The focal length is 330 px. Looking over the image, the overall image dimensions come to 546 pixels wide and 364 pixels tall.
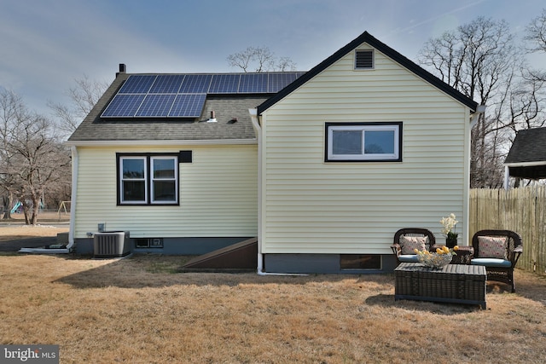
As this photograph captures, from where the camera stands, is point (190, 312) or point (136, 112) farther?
point (136, 112)

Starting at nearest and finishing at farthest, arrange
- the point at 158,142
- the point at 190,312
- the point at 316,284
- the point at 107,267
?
the point at 190,312 → the point at 316,284 → the point at 107,267 → the point at 158,142

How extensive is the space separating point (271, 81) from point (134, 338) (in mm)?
11140

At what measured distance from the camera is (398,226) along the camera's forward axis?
24.3ft

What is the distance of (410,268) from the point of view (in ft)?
18.2

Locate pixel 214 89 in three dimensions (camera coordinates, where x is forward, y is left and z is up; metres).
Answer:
(12.68, 2.27, 3.58)

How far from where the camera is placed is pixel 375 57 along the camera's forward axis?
7426 millimetres

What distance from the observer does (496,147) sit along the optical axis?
2584 centimetres

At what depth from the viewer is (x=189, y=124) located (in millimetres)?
10664

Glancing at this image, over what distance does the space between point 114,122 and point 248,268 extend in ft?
22.2

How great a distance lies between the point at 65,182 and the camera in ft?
76.6

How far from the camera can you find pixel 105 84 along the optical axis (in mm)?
28859

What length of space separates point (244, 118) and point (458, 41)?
24256 millimetres

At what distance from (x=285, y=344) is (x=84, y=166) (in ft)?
29.5

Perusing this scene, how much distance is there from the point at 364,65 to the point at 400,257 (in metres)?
4.37

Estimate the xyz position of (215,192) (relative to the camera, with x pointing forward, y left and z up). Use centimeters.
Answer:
(1016, 180, -32)

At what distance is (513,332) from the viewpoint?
429 cm

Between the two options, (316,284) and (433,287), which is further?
(316,284)

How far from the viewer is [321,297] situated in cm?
577

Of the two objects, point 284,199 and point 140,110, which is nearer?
point 284,199

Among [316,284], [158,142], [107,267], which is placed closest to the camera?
[316,284]

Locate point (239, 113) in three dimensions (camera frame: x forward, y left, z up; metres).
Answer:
(11.39, 1.18, 2.38)

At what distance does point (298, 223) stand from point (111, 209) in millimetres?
6199
